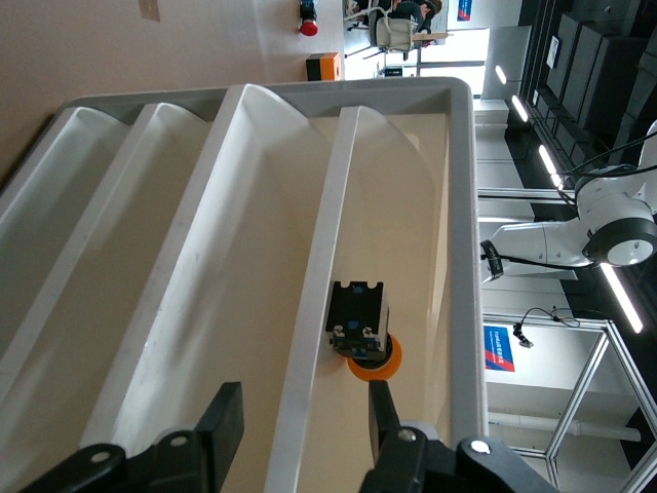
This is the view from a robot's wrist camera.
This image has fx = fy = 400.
Say the depth of point (149, 139). In cm, please. Use a full sentence. The depth at point (149, 139) is 25.7 cm.
Can you tell if the drawer at (267, 237) is closer to the camera than the button at (362, 327)? True or false? false
What is the true 3D distance from the drawer at (267, 237) to the button at (362, 327)? In cm, please. Use a full sentence. From the drawer at (267, 237) to the button at (362, 327) it is 9.6 cm.
Less than 40 cm between the lens and point (327, 59)? True or false? false
